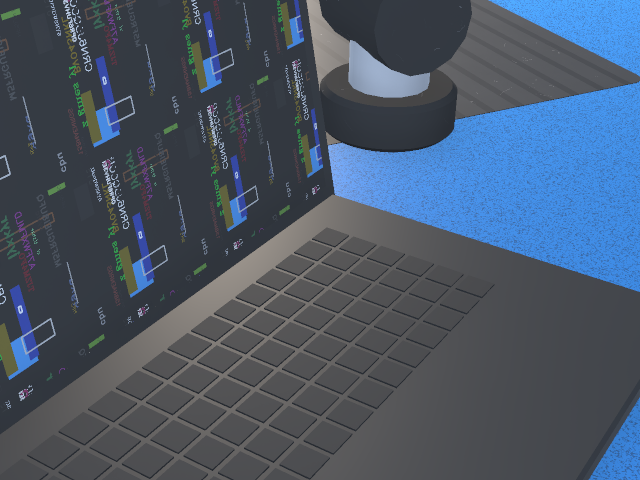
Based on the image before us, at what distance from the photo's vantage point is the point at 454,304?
1.891 feet

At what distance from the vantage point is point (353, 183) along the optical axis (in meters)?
0.725

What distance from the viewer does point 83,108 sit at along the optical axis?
0.498 metres

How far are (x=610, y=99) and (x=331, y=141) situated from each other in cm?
24.3

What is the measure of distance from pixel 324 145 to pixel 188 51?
14.2 centimetres

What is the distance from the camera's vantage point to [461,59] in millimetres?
929

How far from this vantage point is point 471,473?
464 millimetres

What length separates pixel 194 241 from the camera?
0.576m

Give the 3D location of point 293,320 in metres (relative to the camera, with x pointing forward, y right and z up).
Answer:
(0.562, -0.014, -0.042)

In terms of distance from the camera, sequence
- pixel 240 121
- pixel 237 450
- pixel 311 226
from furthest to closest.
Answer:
pixel 311 226 > pixel 240 121 > pixel 237 450

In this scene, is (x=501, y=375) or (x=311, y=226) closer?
(x=501, y=375)

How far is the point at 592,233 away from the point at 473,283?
0.119m

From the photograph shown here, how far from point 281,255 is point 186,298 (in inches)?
2.71

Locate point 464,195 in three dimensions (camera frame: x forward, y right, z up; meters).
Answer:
(0.713, 0.096, 0.030)

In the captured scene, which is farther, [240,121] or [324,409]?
[240,121]

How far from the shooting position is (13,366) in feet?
1.580

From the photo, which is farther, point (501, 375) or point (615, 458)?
point (501, 375)

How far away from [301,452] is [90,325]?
125mm

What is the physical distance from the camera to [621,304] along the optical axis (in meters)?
0.581

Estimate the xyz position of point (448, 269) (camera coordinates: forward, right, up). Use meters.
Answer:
(0.607, 0.073, -0.017)

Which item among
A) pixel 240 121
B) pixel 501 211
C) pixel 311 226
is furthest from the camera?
pixel 501 211

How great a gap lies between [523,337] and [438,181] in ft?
0.656

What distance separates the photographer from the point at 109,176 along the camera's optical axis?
0.517 metres
